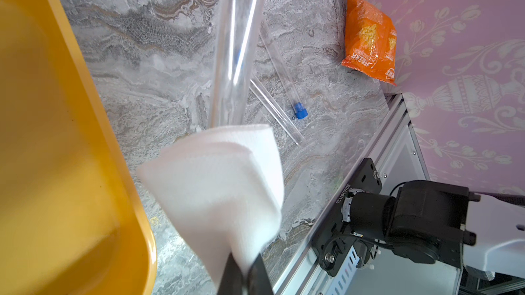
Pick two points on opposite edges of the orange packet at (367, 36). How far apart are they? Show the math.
Actual span: about 9.3 cm
Opposite edges: (344, 35), (396, 38)
Span in the image = sqrt((396 - 344)^2 + (38 - 35)^2) = 52 px
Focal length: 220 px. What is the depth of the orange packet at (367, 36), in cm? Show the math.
Distance from the camera = focal length * actual span / span in the image = 220 * 9.3 / 52 = 39.3 cm
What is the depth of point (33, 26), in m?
0.163
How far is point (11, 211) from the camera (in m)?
0.154
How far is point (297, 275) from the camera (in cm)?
30.4
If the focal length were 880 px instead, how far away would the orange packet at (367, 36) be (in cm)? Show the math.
Distance from the camera = focal length * actual span / span in the image = 880 * 9.3 / 52 = 157.4 cm
